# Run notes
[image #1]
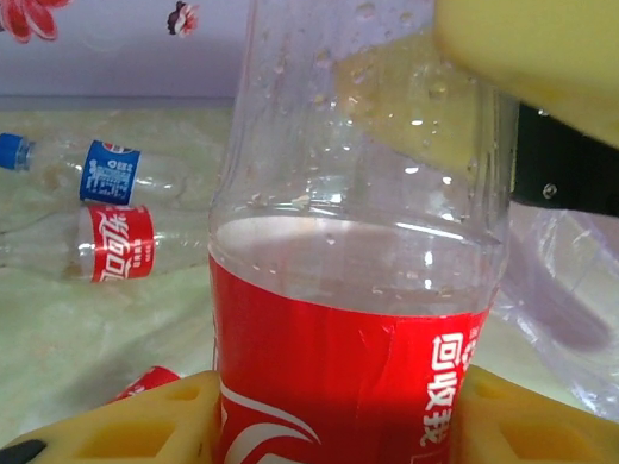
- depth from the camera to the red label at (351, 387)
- 6.6cm
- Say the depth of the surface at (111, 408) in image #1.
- 7.2cm
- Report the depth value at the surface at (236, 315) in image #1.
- 7.2cm
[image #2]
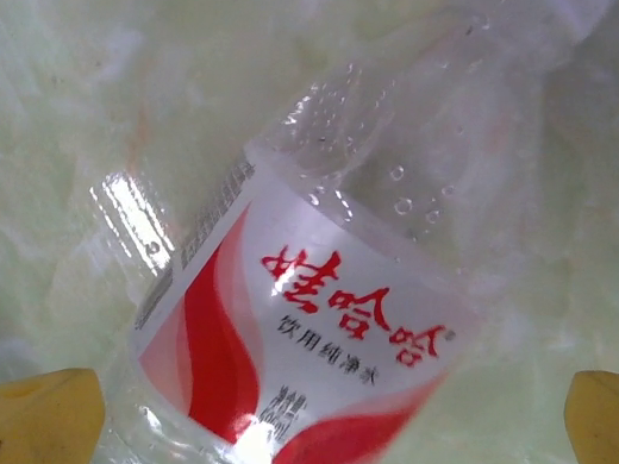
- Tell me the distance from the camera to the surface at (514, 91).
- 13.2cm
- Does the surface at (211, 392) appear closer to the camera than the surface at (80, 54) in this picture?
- yes
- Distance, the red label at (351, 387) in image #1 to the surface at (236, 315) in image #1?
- 2.0cm
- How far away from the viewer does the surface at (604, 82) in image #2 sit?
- 13.3cm
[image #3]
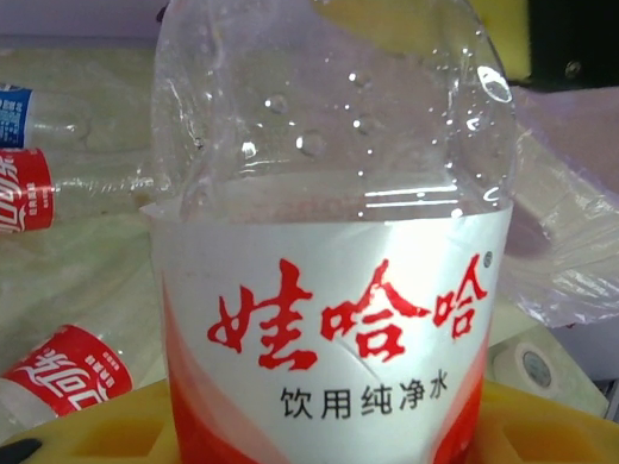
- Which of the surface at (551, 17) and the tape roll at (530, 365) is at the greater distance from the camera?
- the tape roll at (530, 365)
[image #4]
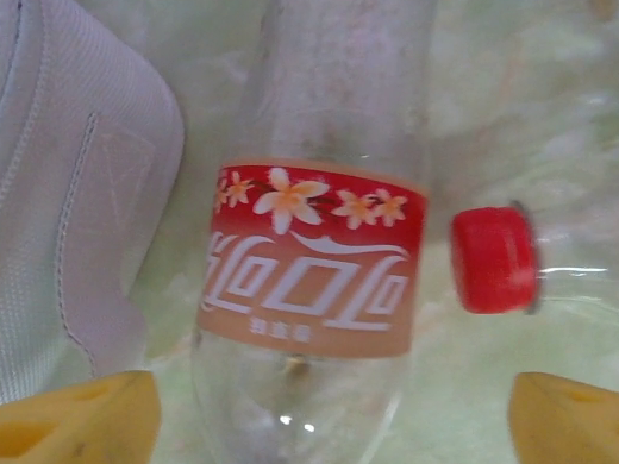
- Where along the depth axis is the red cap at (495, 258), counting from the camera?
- 12.1cm
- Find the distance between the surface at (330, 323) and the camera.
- 11.0cm
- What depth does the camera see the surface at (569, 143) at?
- 16.1cm
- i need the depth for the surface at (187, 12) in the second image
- 13.2cm
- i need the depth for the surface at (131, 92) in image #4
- 14.1cm
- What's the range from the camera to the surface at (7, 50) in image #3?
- 47.0cm
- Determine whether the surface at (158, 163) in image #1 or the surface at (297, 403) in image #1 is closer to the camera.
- the surface at (297, 403) in image #1
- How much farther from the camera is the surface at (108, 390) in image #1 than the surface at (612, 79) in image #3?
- 23.7cm
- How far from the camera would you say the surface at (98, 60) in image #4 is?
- 12.4cm
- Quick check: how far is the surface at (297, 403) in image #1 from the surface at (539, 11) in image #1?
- 6.0cm
